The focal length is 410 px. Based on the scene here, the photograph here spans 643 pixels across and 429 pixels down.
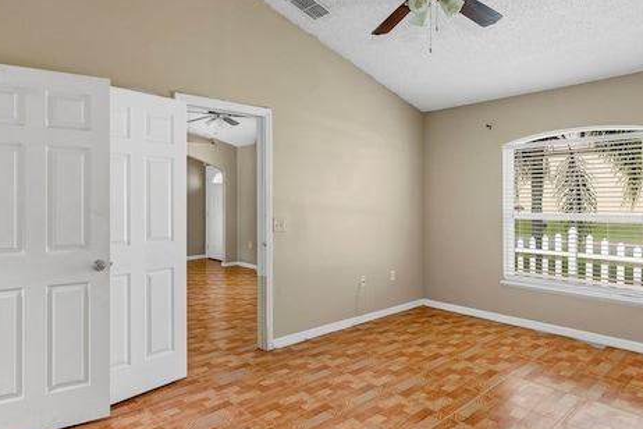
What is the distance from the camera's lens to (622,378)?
3.36m

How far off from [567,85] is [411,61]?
1608mm

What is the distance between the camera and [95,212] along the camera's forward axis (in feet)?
8.10

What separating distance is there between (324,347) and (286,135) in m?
2.02

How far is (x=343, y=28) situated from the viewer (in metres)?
3.83

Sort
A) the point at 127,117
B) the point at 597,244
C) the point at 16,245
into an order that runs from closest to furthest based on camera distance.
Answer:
the point at 16,245 < the point at 127,117 < the point at 597,244

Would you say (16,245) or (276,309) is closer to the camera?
(16,245)

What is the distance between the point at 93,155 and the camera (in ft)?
8.05

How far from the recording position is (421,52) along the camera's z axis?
400 cm

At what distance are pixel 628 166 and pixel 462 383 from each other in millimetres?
2715

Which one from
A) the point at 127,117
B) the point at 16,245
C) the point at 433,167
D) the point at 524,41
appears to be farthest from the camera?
the point at 433,167

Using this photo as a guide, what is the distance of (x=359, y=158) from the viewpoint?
4654 mm

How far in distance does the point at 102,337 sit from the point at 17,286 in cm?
57

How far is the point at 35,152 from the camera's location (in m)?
2.27

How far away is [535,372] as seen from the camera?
342cm

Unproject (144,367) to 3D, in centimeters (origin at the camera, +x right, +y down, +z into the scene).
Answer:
(-125, 106, 284)

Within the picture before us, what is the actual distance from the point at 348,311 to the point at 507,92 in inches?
117

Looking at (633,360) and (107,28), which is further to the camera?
(633,360)

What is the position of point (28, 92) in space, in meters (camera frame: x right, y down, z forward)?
(-1.67, -0.70, 2.23)

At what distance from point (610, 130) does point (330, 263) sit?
302 centimetres

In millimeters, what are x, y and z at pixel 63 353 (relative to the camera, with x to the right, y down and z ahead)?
(-1534, 820, 2374)

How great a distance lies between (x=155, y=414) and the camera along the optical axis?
8.53ft

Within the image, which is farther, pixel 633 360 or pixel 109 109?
pixel 633 360
